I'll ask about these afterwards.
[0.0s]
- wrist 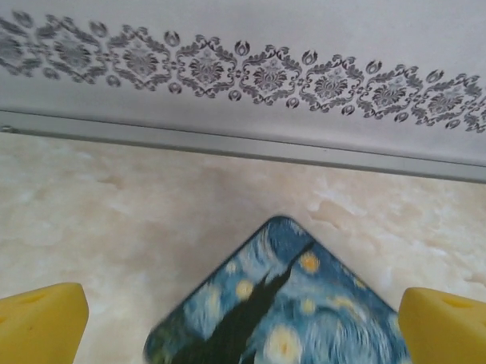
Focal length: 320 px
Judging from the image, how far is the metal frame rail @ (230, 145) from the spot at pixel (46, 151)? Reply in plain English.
About 18.6 centimeters.
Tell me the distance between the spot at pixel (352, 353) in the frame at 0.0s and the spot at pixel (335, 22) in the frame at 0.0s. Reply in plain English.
Around 23.8 centimeters.
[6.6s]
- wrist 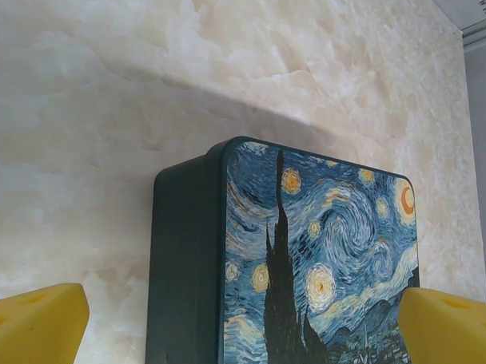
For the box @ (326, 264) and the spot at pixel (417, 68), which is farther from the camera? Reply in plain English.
The spot at pixel (417, 68) lies farther out.
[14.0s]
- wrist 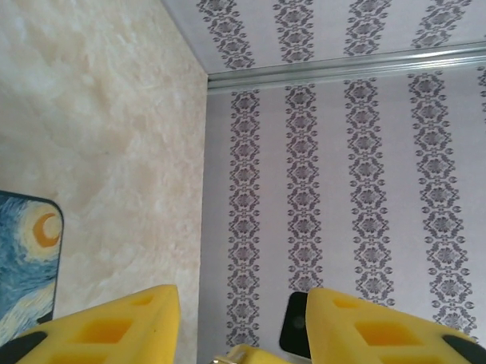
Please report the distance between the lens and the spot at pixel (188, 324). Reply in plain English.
I'd say 55.2 centimeters.
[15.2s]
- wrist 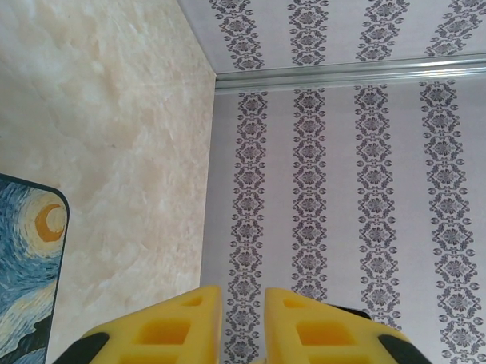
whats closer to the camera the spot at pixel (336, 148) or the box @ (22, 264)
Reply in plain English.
The box @ (22, 264), by the look of it.
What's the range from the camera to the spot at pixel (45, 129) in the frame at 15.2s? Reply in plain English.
Estimated at 24.8 centimeters.
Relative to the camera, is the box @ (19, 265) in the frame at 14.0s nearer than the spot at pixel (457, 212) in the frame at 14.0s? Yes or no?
yes
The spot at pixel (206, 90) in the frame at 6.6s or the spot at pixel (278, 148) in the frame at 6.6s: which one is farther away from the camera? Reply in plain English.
Probably the spot at pixel (206, 90) in the frame at 6.6s.
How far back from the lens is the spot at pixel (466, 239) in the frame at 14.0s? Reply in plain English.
That's 59.8 centimeters.
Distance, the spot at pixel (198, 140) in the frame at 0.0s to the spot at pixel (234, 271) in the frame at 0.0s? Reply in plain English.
~18.1 centimeters
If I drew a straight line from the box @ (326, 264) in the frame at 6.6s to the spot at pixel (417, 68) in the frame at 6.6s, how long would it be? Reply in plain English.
It comes to 42.7 centimeters.
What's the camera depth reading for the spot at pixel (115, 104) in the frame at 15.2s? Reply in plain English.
About 33.9 centimeters.
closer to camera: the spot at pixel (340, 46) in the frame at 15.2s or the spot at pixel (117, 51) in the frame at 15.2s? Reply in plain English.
Closer: the spot at pixel (117, 51) in the frame at 15.2s
